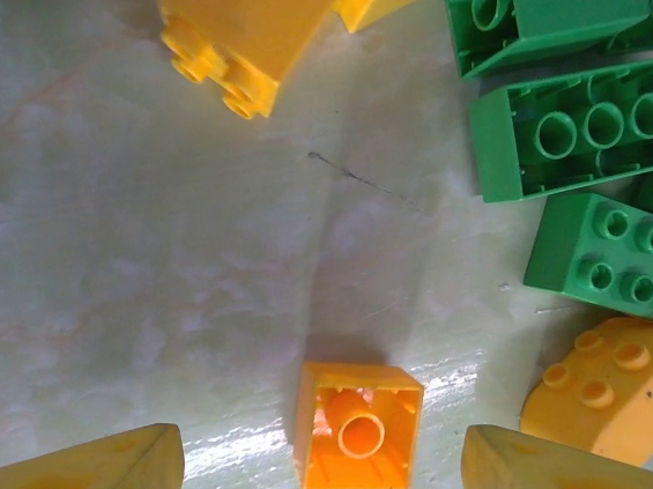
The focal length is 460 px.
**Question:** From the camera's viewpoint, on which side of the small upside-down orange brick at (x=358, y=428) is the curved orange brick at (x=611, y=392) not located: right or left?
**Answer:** left

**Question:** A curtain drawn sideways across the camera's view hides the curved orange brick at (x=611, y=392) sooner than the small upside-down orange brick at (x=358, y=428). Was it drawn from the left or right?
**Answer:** right

